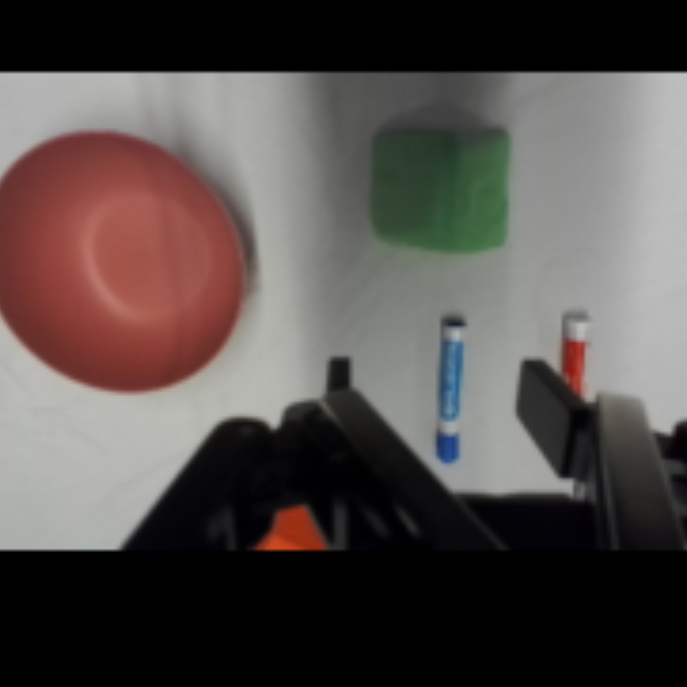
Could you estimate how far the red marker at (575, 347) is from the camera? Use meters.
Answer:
Close to 0.359 m.
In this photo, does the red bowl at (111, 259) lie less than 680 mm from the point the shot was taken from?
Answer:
yes
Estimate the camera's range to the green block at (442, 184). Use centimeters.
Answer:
It's about 31.6 cm away.
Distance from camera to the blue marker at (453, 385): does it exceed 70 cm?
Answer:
no
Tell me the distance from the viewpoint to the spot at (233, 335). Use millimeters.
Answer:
376 mm, roughly.
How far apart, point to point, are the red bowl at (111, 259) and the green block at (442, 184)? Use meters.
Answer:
That's roughly 0.254 m.
